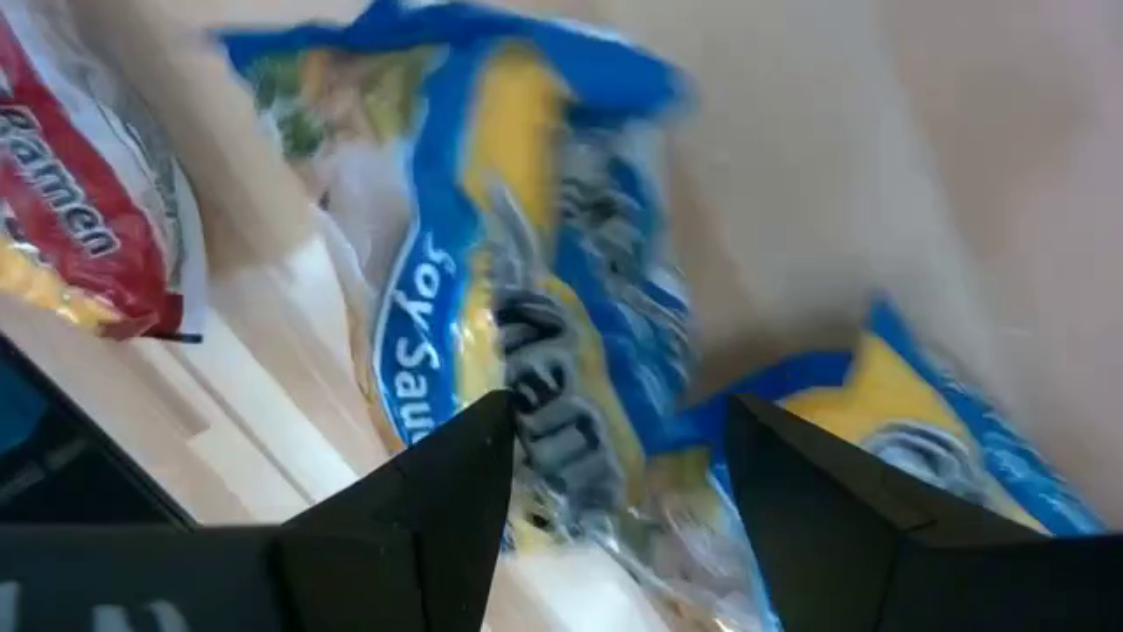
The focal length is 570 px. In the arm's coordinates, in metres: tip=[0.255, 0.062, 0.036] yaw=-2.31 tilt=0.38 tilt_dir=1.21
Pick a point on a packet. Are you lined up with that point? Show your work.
Packet: at (102, 255)
Going straight down, the gripper lands at: (626, 406)
Offset right in the image ≈ -0.128 m
Offset up in the image ≈ 0.017 m
Image right, in the arm's axes = (cos(yaw), sin(yaw)) = (cos(-2.31), sin(-2.31)) = (-0.674, -0.739)
Image up, in the arm's axes = (-sin(yaw), cos(yaw)) = (0.739, -0.674)
Move = offset right × image right + offset up × image up = -0.128 × (-0.674, -0.739) + 0.017 × (0.739, -0.674) = (0.099, 0.083) m
Goal = tip + move = (0.255, 0.062) + (0.099, 0.083) = (0.354, 0.145) m
Length of the move = √(0.099² + 0.083²) = 0.129 m
Lined up (within 0.02 m)? 0.129 ≥ 0.02, so no
